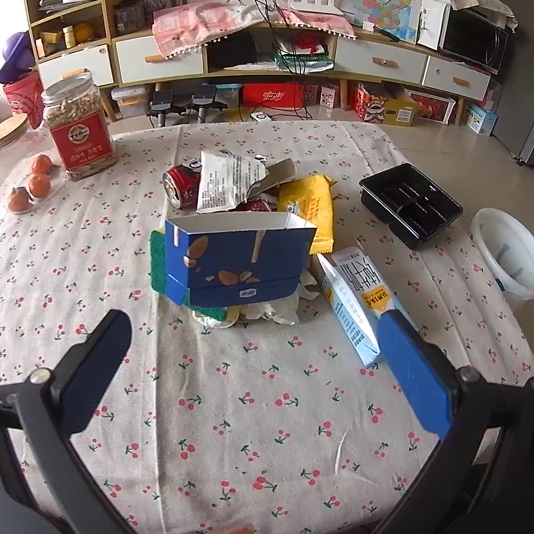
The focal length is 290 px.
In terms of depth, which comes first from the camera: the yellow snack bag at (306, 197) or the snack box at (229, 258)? Closer: the snack box
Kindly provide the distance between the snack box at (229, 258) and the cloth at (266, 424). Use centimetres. Just about 14 centimetres.
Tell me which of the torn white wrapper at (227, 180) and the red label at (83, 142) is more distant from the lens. The red label is further.
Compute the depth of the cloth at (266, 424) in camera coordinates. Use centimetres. Estimated at 20 centimetres.
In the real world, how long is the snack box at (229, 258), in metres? I'd put the snack box at (229, 258) at 0.10 metres.
